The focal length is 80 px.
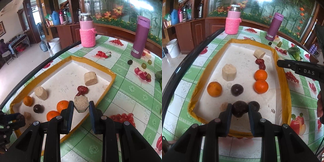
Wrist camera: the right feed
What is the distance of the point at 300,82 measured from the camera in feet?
0.88

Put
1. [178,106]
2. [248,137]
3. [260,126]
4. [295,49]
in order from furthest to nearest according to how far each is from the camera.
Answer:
[295,49] → [178,106] → [248,137] → [260,126]

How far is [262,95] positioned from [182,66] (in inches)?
9.71

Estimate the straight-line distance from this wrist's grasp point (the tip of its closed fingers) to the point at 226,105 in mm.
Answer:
27

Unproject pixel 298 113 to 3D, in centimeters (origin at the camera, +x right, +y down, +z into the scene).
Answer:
(17.8, 9.8, 17.7)

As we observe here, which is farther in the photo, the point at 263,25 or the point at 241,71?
the point at 263,25

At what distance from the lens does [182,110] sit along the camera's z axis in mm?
120

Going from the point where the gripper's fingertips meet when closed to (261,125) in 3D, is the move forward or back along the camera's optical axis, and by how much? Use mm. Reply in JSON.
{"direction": "back", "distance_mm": 61}

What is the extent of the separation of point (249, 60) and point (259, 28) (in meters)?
1.08

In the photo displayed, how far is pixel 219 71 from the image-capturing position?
200 millimetres

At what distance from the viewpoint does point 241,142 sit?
11.4 centimetres

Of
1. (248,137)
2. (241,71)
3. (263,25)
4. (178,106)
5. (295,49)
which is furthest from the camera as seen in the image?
(263,25)

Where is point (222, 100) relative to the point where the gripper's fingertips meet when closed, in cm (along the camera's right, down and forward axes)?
(-3.9, -0.1, 2.8)

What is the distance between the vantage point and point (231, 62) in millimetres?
232

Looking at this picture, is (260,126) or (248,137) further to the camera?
(248,137)

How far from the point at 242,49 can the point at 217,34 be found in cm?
19.6

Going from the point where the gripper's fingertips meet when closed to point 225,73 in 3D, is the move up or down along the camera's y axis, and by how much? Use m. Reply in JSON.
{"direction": "up", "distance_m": 0.060}

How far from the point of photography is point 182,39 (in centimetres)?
94.2

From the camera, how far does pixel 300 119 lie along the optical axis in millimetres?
164

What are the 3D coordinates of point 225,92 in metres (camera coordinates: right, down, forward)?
(-0.040, 0.027, 0.169)

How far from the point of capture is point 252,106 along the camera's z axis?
0.11 meters

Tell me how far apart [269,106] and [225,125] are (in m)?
0.13

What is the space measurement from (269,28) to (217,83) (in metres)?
0.49

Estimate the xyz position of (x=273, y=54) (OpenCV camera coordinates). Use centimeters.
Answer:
(12.2, -10.7, 28.0)

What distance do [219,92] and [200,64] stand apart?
0.13 m

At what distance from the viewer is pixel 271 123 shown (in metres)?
0.07
